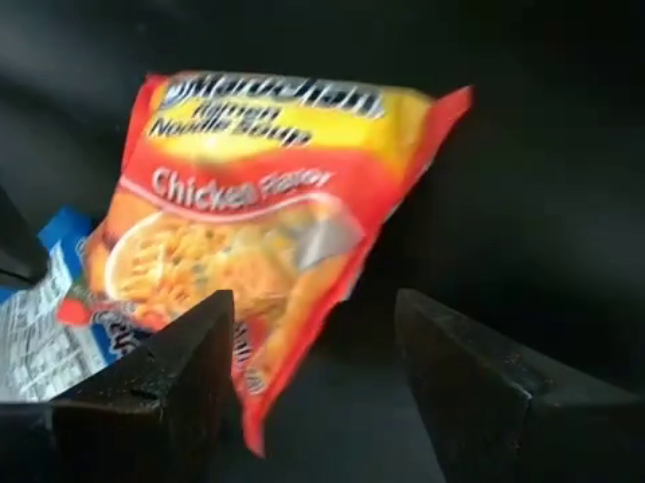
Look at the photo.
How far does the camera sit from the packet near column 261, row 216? Roughly 139mm
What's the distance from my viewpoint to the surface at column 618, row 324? Roughly 136mm
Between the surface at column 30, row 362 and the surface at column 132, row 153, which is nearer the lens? The surface at column 132, row 153
